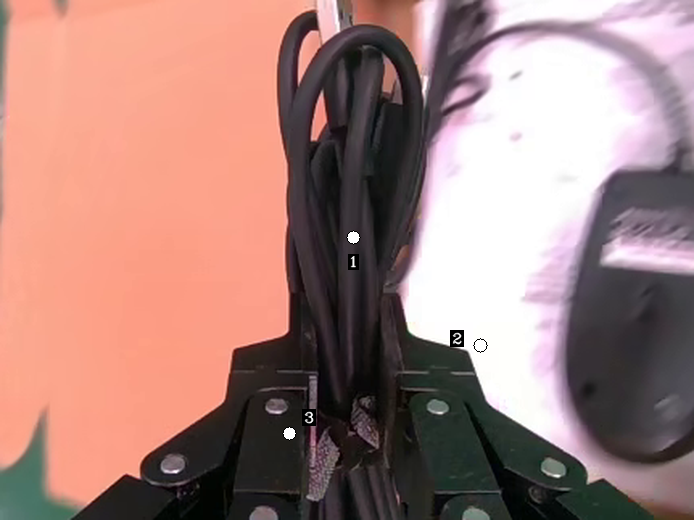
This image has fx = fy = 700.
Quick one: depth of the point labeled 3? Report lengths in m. Around 0.11 m
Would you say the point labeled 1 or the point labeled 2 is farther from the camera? The point labeled 2
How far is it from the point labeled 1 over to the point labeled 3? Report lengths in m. Around 0.05 m
